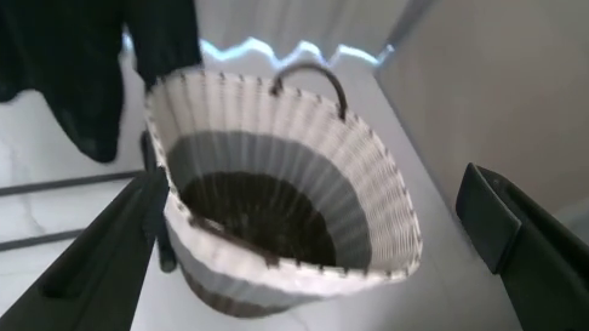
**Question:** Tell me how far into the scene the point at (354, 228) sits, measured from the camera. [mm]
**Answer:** 811

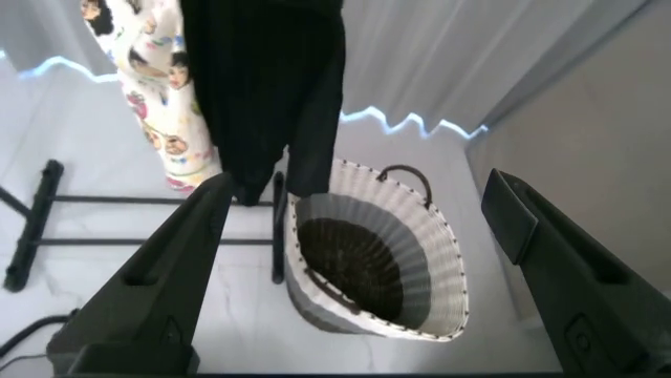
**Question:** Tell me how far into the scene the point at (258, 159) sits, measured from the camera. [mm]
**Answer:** 654

